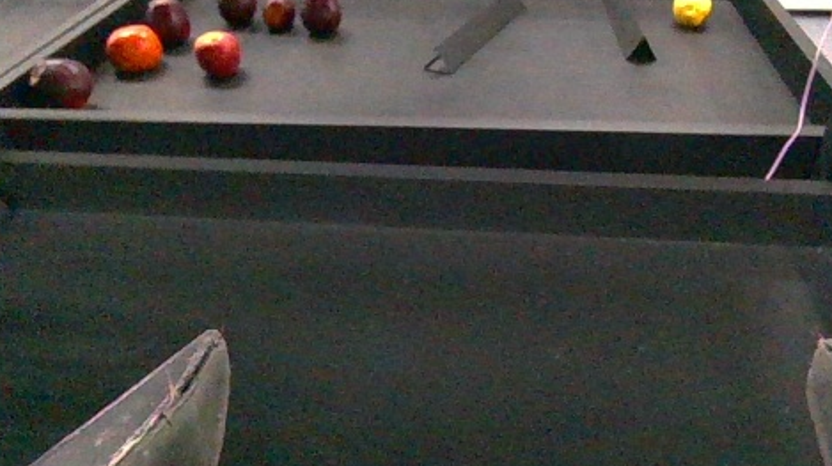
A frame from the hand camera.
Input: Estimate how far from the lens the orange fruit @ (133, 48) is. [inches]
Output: 45.1
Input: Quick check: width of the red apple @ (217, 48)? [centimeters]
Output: 6.9
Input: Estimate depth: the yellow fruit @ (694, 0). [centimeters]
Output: 128.0
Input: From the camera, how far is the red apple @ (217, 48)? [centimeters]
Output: 111.6
